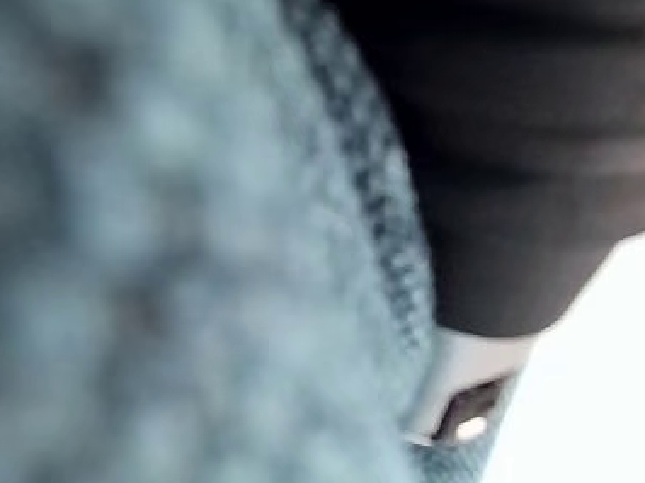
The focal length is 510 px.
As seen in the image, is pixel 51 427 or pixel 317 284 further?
pixel 317 284

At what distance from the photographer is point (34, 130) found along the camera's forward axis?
0.124 feet

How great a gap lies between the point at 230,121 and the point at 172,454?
0.031 m

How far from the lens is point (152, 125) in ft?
0.144

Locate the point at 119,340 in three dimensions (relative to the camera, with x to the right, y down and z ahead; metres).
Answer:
(-0.016, 0.008, 0.040)

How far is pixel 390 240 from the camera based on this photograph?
0.084 meters

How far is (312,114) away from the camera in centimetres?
6.7

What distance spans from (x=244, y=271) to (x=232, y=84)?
0.75 inches

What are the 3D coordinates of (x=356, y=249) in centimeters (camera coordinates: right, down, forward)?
(0.4, 0.1, 7.0)

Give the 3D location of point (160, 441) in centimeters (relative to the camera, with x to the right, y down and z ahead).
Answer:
(-1.3, 1.6, 4.0)

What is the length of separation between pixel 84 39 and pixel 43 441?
0.102 feet

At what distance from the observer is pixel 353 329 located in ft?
0.206

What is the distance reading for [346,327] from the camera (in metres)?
0.061

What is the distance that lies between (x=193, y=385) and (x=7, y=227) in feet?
0.064

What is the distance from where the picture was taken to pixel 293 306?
52 millimetres

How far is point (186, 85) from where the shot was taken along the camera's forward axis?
0.047 meters

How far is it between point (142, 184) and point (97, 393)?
17 mm

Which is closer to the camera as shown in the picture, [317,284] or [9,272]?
[9,272]

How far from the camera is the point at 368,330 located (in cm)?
6.9
